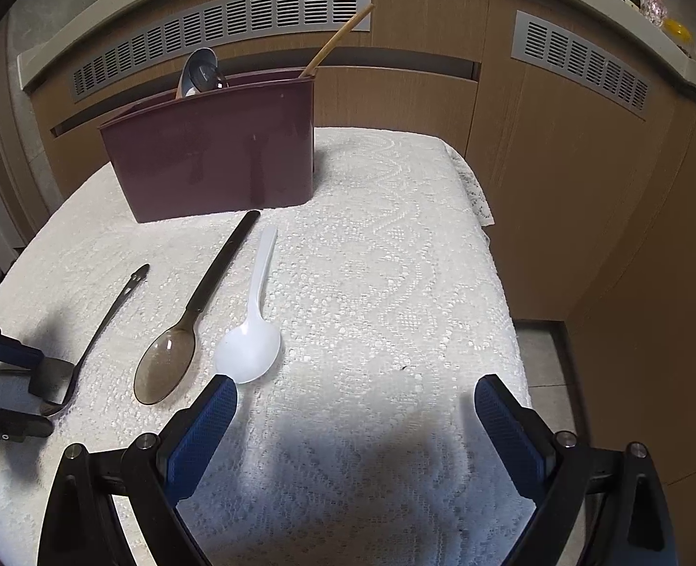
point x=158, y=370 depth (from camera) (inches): 5.2
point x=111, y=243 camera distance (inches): 8.4
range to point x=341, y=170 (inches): 11.3
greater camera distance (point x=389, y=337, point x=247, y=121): point x=247, y=121
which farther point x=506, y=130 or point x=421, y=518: point x=506, y=130
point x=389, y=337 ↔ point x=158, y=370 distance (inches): 5.0
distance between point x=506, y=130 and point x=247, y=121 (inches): 14.6
